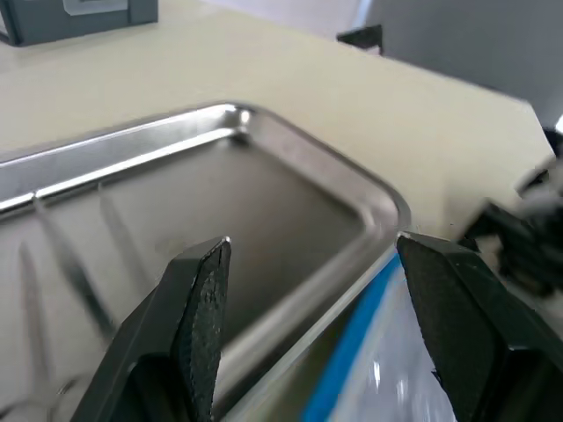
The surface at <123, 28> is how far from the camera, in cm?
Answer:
54
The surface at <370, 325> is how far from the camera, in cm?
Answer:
18
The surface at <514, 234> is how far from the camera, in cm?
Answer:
22
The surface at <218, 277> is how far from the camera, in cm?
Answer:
8
